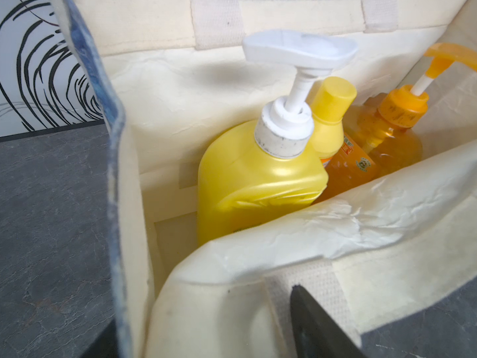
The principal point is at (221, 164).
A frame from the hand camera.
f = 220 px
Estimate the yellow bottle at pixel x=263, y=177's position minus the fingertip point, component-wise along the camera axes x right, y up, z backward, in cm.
2.9, 4.5, -5.4

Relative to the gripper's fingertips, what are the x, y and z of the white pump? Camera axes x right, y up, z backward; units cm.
4.5, 9.9, -0.6

